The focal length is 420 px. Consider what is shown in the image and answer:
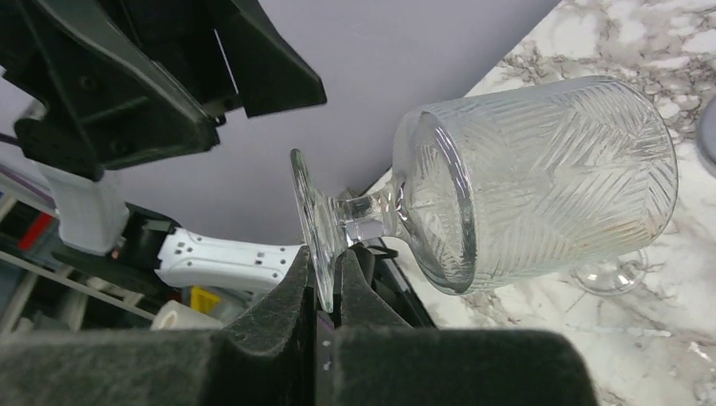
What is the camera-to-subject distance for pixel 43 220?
80.29 inches

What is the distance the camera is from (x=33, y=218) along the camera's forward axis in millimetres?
2082

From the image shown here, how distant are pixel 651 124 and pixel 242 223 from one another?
0.703 m

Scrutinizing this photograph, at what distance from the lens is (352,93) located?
0.696 meters

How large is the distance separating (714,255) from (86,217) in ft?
1.959

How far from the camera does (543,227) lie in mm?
123

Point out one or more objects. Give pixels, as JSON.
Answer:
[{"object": "clear ribbed wine glass", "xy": [541, 180]}]

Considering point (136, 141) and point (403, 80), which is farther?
point (403, 80)

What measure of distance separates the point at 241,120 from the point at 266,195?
0.483 ft

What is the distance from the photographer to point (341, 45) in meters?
0.649

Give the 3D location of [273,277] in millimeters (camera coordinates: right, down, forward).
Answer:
(-98, 86, 475)

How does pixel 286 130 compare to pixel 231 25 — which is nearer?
pixel 231 25

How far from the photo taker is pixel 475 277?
0.124 metres

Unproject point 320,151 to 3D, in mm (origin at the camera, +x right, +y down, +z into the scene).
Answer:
(-67, -91, 732)

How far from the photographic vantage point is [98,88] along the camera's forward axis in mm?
177

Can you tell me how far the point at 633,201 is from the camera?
0.127m

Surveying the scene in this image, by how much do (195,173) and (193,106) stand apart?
0.572 m

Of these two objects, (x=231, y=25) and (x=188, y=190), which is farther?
(x=188, y=190)
